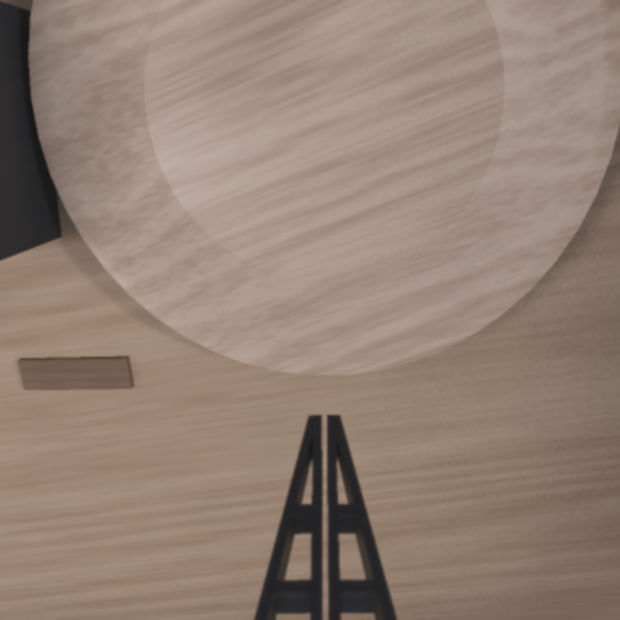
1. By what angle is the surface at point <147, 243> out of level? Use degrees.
23
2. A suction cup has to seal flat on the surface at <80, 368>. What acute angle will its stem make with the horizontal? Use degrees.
90
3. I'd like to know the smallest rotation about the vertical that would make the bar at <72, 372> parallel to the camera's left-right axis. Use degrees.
3
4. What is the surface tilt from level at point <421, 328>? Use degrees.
24
